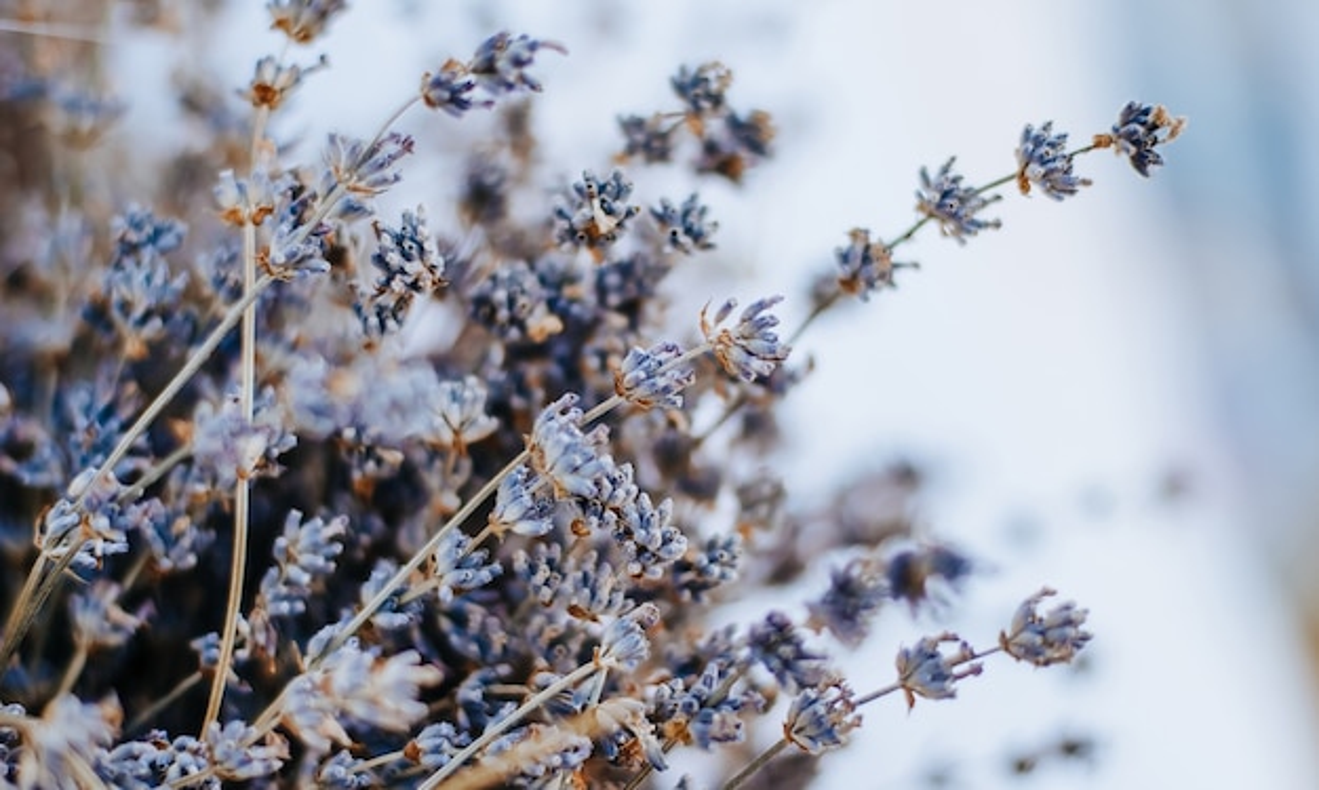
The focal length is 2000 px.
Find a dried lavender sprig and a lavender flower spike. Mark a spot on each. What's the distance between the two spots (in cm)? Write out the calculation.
Dried lavender sprig: pixel (439, 538), depth ~ 27.8 cm
Lavender flower spike: pixel (746, 340), depth ~ 29.1 cm
Gap across the image ~ 5.2 cm
Depth gap = 29.1 - 27.8 = 1.3 cm
Distance = sqrt(gap across the image**2 + depth gap**2) = sqrt(5.2**2 + 1.3**2) = 5.4 cm
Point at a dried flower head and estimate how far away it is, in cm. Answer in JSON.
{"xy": [1143, 133], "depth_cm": 30.3}
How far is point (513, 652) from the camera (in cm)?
32.0
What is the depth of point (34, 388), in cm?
36.9
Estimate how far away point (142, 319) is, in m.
0.335
